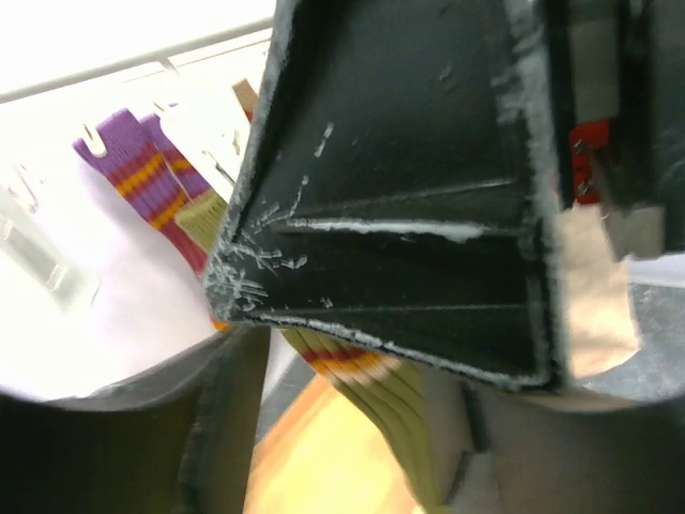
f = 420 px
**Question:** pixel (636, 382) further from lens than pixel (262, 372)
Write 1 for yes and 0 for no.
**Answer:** 1

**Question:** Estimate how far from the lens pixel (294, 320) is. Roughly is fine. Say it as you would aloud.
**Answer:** Nine centimetres

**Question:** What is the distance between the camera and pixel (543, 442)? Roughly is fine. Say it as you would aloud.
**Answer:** Five centimetres

